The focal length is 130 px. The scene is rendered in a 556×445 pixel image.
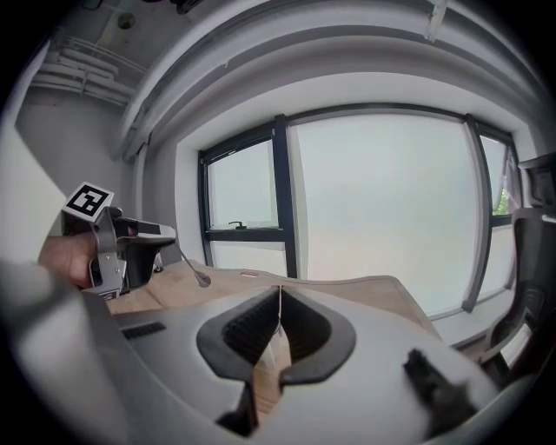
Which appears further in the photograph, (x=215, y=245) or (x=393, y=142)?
(x=215, y=245)

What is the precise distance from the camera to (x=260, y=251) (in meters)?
1.071

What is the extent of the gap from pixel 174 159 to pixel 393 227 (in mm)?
1865

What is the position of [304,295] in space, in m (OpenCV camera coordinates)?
(0.018, 0.055, 0.090)

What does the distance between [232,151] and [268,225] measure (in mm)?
736

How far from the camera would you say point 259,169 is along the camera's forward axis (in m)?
1.026

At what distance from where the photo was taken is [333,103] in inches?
27.81

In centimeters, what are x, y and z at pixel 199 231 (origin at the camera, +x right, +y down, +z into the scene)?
(-81.2, 10.0, 118.9)

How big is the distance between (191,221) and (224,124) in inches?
35.53

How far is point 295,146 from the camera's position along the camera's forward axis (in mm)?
909

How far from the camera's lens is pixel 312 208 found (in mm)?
909

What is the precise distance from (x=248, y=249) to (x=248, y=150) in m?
0.864

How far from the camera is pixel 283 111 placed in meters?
0.799

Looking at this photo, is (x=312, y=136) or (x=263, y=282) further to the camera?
(x=312, y=136)

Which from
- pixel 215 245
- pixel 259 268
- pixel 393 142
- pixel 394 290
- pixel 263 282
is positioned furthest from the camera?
pixel 215 245

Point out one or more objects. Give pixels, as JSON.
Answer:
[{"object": "spoon", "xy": [192, 268]}]

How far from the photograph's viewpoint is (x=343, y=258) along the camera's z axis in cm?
85.1

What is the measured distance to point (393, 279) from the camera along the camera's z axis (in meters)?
0.419
